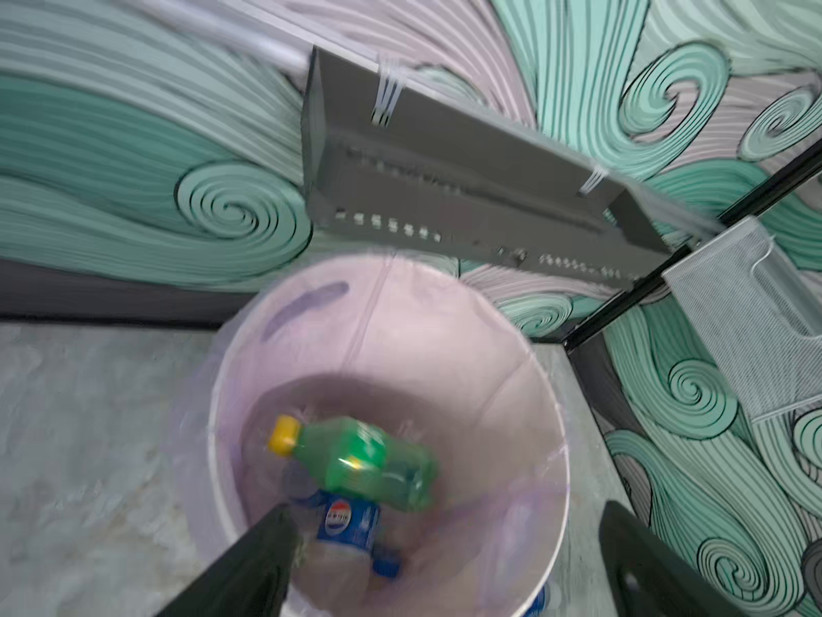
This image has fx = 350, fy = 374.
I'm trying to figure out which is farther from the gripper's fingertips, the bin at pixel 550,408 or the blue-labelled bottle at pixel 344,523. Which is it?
blue-labelled bottle
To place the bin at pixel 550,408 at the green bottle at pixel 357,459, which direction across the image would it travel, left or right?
left
